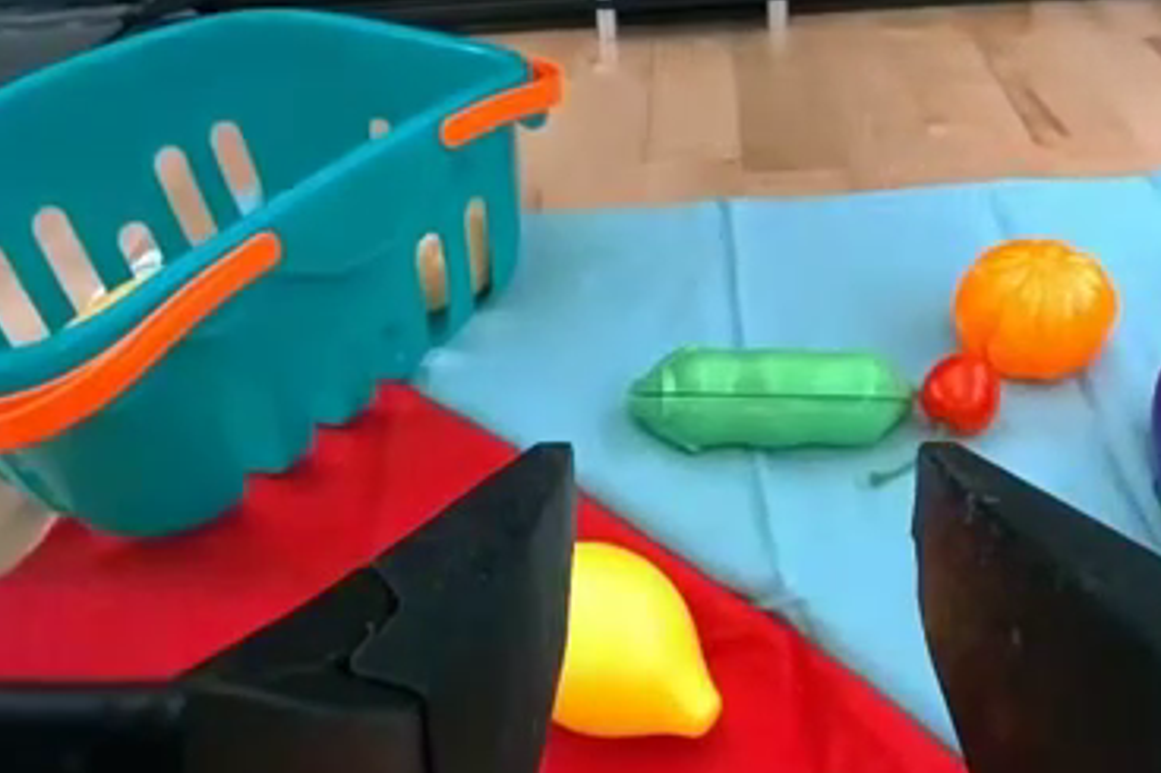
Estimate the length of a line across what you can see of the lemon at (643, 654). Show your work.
Physical span: about 3.9 cm
Edges: (634, 735), (655, 566)
Span in pixels = sqrt((655 - 634)^2 + (735 - 566)^2) = 170 px
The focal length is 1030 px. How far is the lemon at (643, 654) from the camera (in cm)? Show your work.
Depth = focal length * physical span / span in pixels = 1030 * 3.9 / 170 = 23.6 cm
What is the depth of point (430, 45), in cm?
39.7
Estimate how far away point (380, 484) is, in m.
0.32
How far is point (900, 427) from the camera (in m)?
0.33
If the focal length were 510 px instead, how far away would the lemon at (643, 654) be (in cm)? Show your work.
Depth = focal length * physical span / span in pixels = 510 * 3.9 / 170 = 11.7 cm
